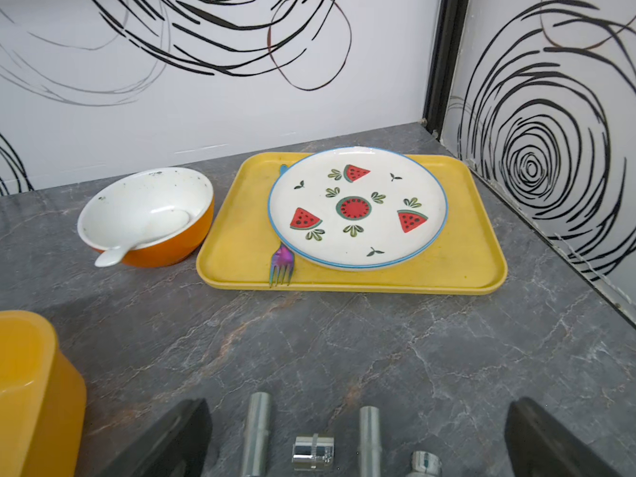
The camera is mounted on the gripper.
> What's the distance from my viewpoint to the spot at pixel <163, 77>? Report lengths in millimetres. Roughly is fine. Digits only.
448
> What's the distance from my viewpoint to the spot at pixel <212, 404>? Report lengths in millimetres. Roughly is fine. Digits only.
253
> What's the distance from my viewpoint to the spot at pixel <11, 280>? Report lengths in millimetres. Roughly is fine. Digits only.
356
